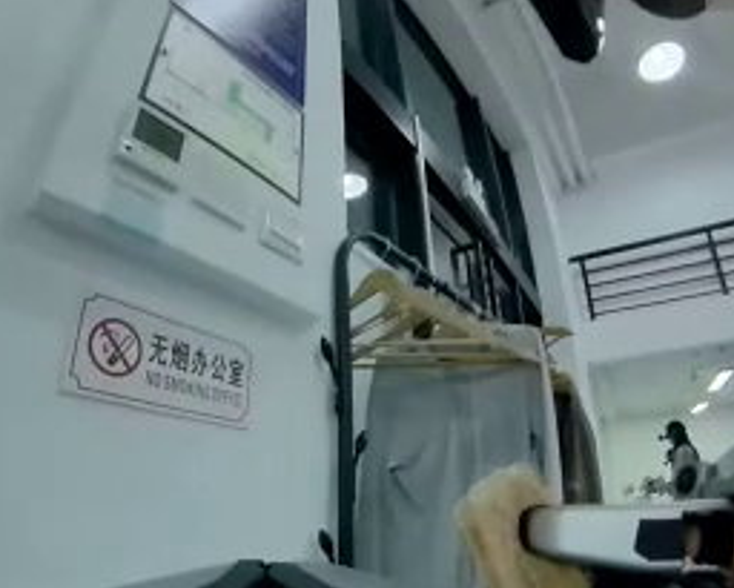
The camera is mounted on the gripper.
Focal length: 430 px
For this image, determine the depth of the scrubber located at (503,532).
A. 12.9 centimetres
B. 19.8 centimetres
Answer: B
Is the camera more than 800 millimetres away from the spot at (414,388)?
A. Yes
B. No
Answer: A
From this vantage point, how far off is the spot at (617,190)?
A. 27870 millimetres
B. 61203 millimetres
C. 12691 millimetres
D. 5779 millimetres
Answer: D
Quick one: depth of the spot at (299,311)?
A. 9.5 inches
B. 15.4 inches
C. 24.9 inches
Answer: C
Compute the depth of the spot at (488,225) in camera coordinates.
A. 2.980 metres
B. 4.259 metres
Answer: A
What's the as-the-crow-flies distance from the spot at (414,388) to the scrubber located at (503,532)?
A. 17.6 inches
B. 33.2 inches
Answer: B
